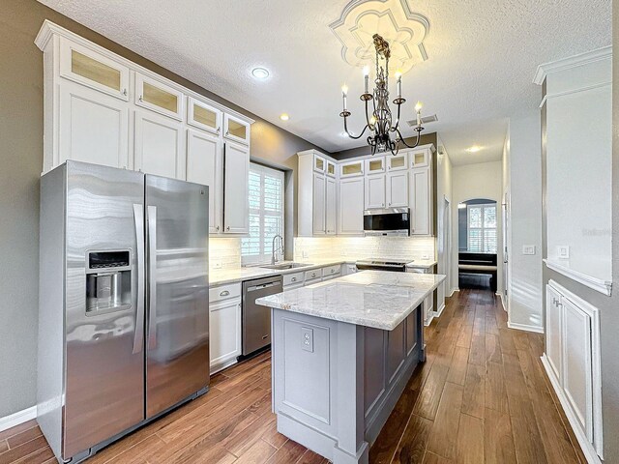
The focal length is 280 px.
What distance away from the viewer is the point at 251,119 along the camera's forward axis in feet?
11.9

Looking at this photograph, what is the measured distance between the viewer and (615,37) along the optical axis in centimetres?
131

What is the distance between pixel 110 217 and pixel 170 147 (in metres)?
1.09

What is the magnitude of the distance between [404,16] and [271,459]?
3.09 metres

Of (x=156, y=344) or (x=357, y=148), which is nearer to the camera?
(x=156, y=344)

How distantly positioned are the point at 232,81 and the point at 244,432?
3296 millimetres

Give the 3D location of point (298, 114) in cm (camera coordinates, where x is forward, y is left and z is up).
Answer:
(395, 16, 167)

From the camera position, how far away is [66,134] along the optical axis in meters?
1.96

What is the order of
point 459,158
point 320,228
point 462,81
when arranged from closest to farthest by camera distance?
point 462,81 < point 320,228 < point 459,158

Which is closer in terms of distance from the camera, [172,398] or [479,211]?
[172,398]

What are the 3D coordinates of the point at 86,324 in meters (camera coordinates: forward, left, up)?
(1.65, 1.32, -0.55)

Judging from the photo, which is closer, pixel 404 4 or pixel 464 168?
pixel 404 4

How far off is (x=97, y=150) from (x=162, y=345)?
1.54 meters

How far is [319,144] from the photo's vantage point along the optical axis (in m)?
5.31

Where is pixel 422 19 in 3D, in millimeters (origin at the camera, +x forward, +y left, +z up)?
(2082, -844, 1591)

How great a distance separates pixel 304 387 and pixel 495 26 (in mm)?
3100

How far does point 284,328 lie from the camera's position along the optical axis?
1.83 meters

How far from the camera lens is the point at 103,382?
1.71m

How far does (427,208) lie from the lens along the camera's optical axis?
4.39m

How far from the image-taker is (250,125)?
3.44m

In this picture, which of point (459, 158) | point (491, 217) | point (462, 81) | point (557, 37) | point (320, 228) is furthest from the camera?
point (491, 217)

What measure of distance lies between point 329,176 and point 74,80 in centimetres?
375

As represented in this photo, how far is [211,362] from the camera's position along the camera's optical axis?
8.58ft
